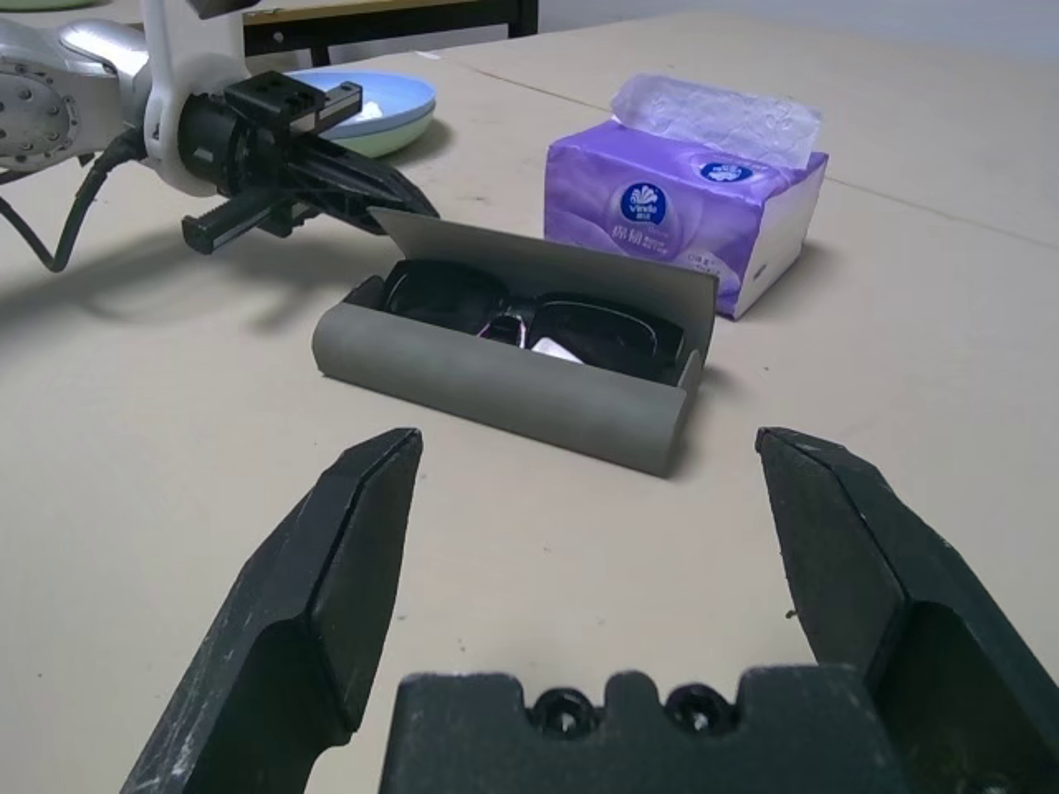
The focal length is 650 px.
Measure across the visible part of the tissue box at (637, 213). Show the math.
Actual size ≈ 14.5 cm
Endpoints: (546, 199), (803, 239)
Apparent size = √((803 - 546)² + (239 - 199)²) = 260 px
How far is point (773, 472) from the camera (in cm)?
11.9
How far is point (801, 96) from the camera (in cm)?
71.5
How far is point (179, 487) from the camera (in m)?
0.232
